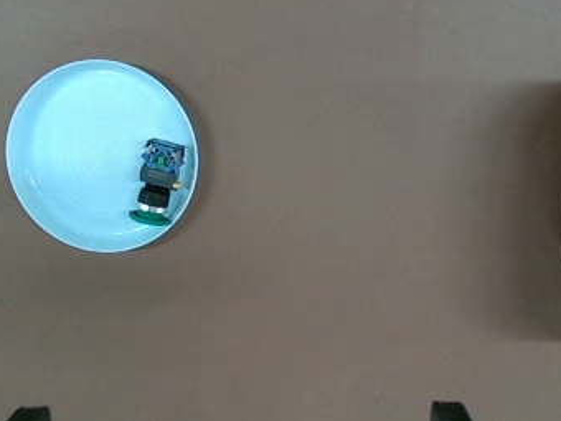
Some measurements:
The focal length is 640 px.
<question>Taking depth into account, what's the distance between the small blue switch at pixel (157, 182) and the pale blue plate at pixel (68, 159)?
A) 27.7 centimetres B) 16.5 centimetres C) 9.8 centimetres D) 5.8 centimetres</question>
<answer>C</answer>
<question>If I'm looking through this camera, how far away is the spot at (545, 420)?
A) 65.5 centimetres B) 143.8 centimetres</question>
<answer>A</answer>
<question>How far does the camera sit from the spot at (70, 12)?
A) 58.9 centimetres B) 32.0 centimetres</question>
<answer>A</answer>
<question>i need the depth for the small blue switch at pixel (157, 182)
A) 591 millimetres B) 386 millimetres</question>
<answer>A</answer>
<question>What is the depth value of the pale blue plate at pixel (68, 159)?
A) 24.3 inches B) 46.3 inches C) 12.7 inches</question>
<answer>A</answer>
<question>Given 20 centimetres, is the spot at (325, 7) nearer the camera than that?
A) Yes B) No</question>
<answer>B</answer>
